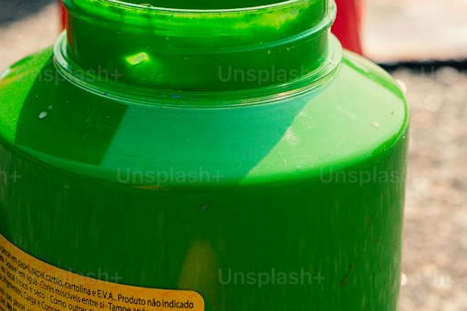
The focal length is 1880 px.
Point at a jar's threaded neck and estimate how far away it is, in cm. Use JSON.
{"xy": [197, 16], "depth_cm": 38.0}
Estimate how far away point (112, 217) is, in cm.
37.8
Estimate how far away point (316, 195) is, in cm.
38.3
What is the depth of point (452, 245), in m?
0.560
